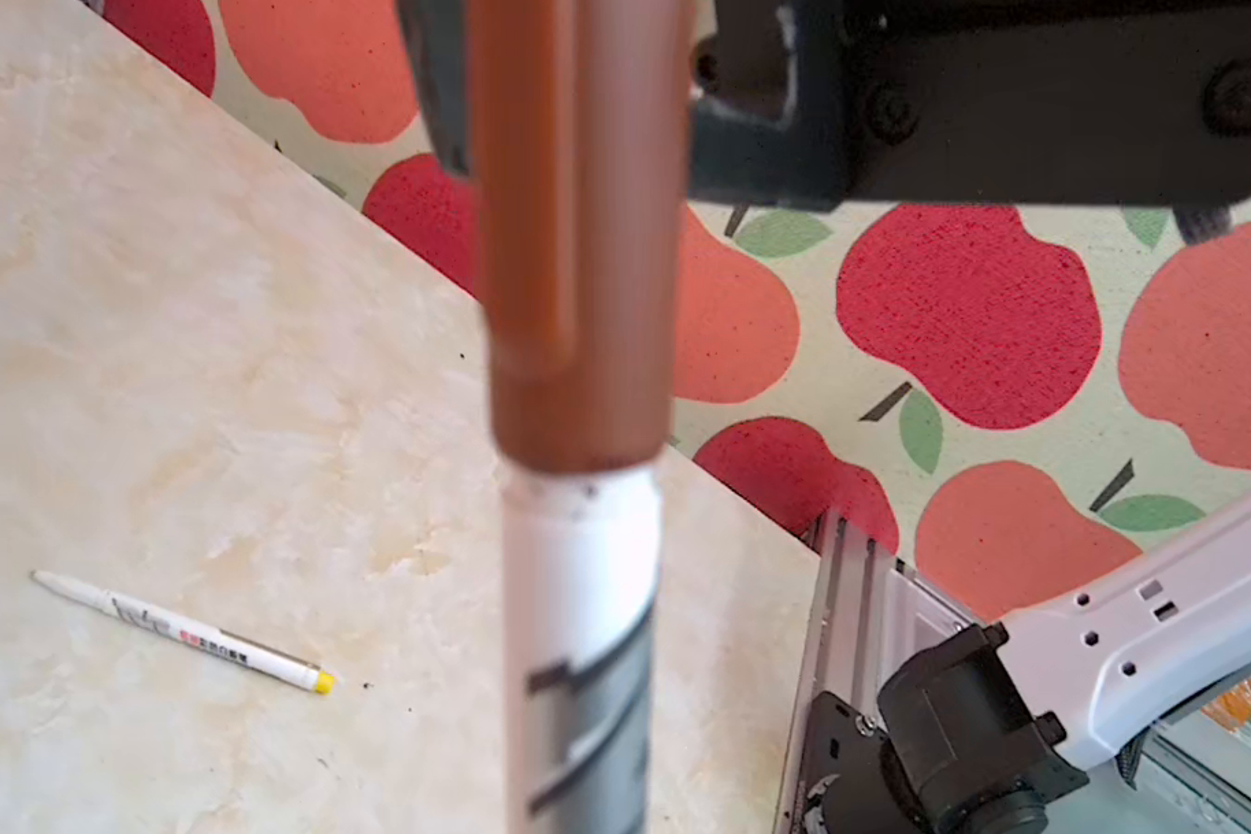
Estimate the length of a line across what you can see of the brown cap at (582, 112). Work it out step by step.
Physical size ≈ 1.1 cm
Edge pixels: (472, 112), (686, 112)
Size in pixels = 686 − 472 = 214 px
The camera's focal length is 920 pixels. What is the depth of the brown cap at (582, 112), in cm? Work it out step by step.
Distance from the camera = focal length × physical size ÷ size in pixels = 920 × 1.1 ÷ 214 = 4.7 cm
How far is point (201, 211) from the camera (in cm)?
59.9
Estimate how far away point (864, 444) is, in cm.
73.1
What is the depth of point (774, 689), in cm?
58.7
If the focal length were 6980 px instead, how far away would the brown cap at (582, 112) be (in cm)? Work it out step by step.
Distance from the camera = focal length × physical size ÷ size in pixels = 6980 × 1.1 ÷ 214 = 35.9 cm
